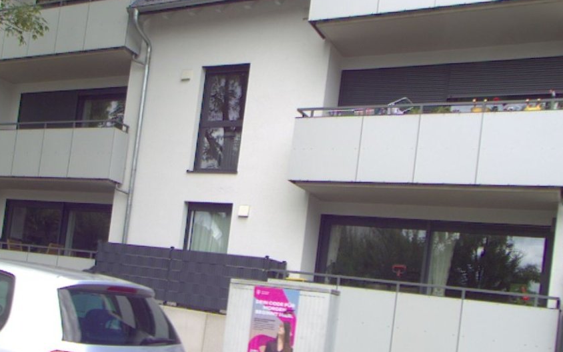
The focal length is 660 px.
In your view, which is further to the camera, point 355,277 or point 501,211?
point 355,277

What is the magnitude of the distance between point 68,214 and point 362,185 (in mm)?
8304

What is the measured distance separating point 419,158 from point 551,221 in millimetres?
2581

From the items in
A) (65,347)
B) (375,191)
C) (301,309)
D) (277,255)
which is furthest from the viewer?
(277,255)

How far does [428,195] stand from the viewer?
11.6 metres

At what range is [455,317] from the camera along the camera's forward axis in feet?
34.2

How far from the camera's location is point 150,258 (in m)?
13.7

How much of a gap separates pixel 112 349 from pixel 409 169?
8064 millimetres

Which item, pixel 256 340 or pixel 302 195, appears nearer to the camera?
pixel 256 340

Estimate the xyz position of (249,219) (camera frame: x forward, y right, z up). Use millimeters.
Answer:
(13148, -646, -829)

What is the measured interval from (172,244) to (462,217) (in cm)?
568

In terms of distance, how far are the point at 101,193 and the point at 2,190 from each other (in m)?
3.51

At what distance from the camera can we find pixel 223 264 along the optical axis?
1208cm

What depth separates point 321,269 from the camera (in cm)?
1326

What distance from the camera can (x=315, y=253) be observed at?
13226mm

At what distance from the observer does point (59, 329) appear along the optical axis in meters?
3.72

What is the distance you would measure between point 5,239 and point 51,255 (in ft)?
7.61

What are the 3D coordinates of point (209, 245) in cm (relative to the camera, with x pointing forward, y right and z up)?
(1377, -151, -139)

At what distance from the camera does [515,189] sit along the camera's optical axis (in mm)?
10650

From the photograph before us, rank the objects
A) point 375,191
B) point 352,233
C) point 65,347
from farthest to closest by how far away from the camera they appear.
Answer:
point 352,233 → point 375,191 → point 65,347

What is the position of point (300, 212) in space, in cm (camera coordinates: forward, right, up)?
(1275, 34, -68)

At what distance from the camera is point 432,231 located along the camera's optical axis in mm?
12673
